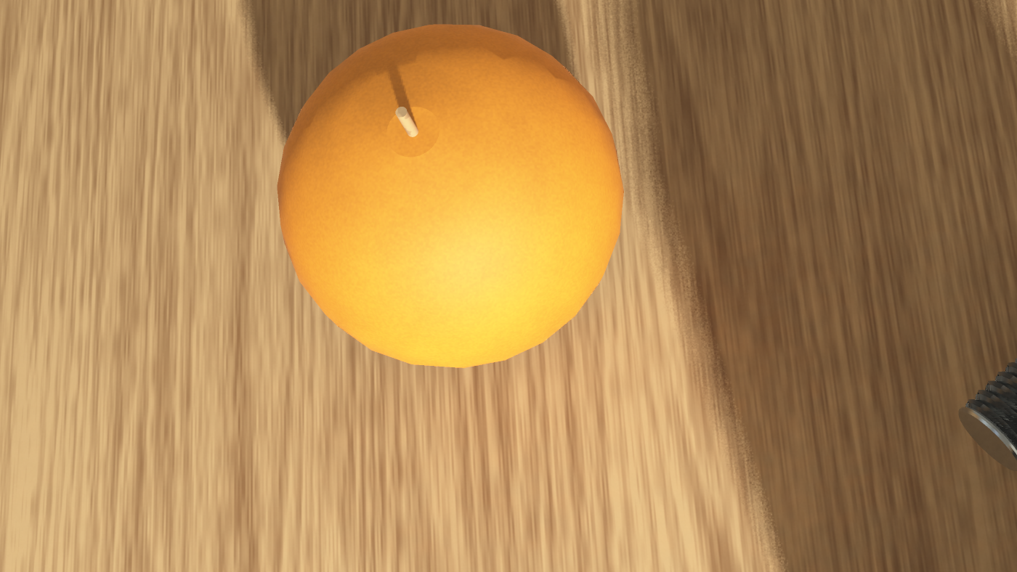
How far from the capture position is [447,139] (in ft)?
1.01

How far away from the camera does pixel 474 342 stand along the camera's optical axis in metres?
0.32

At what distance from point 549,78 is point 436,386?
93 millimetres

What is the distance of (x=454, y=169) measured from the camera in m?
0.31

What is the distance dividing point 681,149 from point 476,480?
104mm

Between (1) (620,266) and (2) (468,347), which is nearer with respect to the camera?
(2) (468,347)

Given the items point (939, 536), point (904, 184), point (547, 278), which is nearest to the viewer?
point (547, 278)

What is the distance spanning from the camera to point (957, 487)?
340mm

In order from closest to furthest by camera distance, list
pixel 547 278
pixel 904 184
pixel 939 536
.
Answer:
pixel 547 278, pixel 939 536, pixel 904 184

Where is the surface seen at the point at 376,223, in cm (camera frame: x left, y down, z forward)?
(2.9, -1.4, 30.9)

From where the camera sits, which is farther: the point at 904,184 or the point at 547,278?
the point at 904,184

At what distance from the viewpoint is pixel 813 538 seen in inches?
13.47

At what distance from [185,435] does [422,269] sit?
0.11 metres

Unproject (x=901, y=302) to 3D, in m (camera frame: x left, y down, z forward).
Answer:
(-0.099, 0.004, 0.356)

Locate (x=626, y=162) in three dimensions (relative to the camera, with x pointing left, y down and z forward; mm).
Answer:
(-32, -34, 382)

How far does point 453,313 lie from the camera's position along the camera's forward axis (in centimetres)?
31.5

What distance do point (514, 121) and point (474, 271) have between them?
34 mm

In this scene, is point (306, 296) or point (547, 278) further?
point (306, 296)

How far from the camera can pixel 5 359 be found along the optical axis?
397 millimetres

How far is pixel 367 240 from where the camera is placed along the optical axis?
0.31 m

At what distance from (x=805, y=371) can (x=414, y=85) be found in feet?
0.41

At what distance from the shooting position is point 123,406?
38.6 cm
